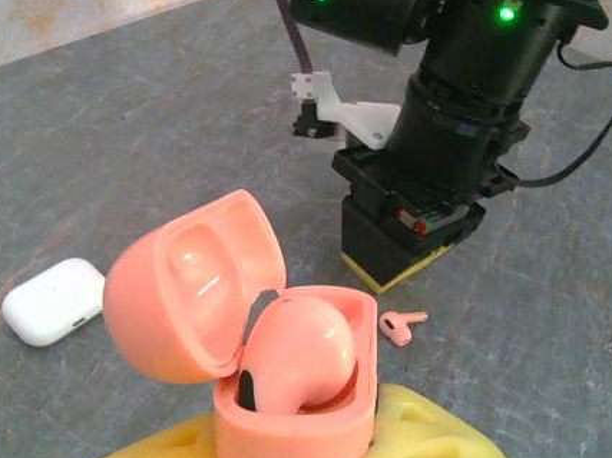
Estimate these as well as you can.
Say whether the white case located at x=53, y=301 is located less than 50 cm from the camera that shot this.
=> Yes
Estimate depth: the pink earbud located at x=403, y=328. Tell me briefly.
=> Close to 35.1 cm.
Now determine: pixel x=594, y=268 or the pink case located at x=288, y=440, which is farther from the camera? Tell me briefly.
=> Pixel x=594, y=268 sits farther back.
